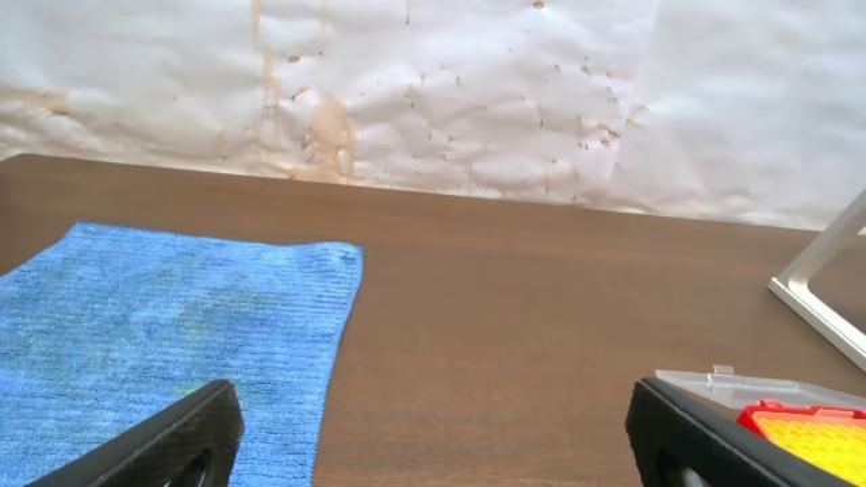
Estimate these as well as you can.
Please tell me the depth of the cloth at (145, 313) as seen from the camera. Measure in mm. Roughly 349 millimeters.
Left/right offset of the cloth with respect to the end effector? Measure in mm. Best guess: 238 millimeters left.
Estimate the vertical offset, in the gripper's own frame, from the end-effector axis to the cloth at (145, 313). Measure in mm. You'd move 130 millimeters down.
